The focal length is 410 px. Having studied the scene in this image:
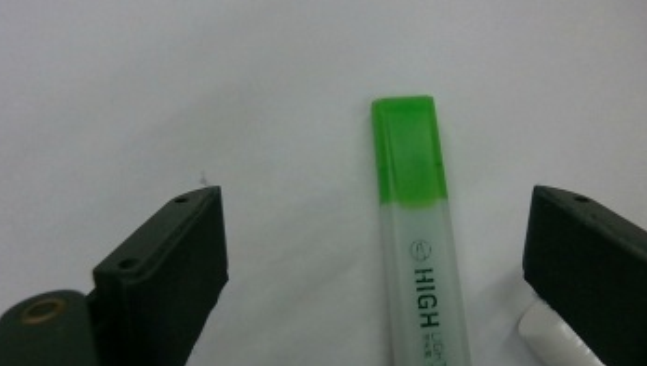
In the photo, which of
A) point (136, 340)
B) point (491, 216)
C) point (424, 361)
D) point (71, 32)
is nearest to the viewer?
point (136, 340)

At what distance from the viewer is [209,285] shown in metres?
0.090

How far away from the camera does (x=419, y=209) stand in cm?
14.0

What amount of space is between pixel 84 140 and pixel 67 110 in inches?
0.60

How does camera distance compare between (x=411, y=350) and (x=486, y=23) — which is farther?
(x=486, y=23)

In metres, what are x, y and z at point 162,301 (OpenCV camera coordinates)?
(-0.027, 0.020, 0.071)

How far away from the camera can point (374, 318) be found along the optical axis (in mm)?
145

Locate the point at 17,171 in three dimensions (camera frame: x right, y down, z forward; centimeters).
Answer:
(-11.9, -0.4, 16.2)

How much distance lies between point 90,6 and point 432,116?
0.501 feet

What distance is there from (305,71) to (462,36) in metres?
0.068

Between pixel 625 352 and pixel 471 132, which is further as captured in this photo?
pixel 471 132

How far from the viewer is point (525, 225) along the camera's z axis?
0.492ft

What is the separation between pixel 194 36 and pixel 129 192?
70mm

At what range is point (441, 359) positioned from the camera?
0.427 ft

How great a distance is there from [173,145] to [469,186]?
4.61 inches

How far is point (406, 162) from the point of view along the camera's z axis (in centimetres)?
14.3

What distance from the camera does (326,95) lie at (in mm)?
164

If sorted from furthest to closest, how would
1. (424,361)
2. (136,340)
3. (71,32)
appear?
(71,32)
(424,361)
(136,340)

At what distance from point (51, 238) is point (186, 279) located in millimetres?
108

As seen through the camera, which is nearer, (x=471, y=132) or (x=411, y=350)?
(x=411, y=350)

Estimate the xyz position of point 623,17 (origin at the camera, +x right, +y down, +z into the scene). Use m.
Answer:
(0.130, -0.072, 0.167)

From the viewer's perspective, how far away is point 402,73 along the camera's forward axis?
16.5 centimetres

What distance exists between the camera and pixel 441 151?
0.146 metres
